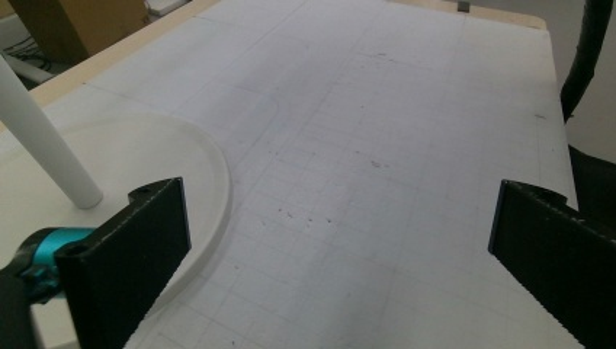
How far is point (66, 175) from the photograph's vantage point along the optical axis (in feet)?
0.690

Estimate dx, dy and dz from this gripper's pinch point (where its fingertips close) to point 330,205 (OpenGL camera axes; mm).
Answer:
(8, -17, -140)

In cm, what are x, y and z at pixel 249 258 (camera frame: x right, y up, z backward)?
(-4.1, -5.8, -22.1)

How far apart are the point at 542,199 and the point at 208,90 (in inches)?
13.40

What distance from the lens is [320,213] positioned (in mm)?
248

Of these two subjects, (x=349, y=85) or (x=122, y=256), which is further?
(x=349, y=85)

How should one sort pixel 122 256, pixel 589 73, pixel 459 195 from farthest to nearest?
pixel 589 73
pixel 459 195
pixel 122 256

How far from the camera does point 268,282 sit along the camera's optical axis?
0.210m

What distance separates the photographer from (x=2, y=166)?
0.258m

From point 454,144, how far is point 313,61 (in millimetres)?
202

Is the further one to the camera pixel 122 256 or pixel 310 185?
pixel 310 185

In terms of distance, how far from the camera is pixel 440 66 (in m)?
0.404

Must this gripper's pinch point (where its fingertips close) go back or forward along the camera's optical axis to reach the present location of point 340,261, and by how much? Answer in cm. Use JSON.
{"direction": "forward", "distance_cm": 10.8}

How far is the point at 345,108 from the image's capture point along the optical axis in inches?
13.31

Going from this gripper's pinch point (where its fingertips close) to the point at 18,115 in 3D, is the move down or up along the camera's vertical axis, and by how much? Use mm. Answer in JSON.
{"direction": "up", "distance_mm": 40}

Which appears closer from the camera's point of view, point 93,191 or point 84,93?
point 93,191

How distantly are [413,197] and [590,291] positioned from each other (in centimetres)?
20.2

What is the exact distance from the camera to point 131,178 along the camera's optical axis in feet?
0.832

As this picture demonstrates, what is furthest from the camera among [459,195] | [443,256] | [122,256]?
[459,195]

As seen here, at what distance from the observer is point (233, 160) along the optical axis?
0.283 m

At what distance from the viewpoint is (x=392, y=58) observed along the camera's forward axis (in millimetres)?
413

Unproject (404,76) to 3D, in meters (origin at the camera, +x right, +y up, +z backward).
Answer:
(0.118, 0.120, -0.385)

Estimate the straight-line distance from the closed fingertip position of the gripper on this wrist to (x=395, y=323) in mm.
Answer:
126

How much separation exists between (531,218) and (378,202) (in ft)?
0.592

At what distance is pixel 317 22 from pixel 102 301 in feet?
1.627

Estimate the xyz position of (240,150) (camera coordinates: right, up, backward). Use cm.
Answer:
(-6.3, 2.2, -29.2)

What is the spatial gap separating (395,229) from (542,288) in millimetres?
169
